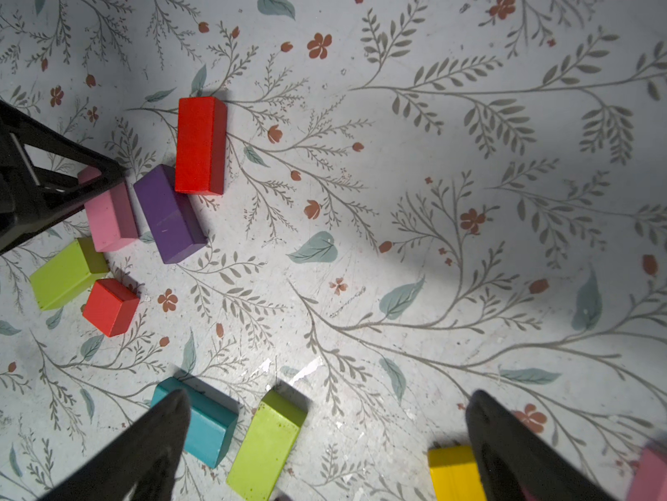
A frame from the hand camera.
Q1. is the red block at (202,112) left of the jaws
(Y/N)
A1. Y

Q2. Figure out the distance from the fingertips to the teal block at (214,421). Reply in plain English.
A2. 13.3 cm in a straight line.

Q3. Move the end effector until it points at the purple block at (177,234) — how far in each direction, sideways and vertical? Reply in plain English.
A3. Shift it 10.7 cm to the left and 0.8 cm up.

Q4. How far is the red block at (202,112) from the tool's pointing line, up or down, in the wrist camera image? Reply in plain English.
A4. Jog 7.8 cm up.

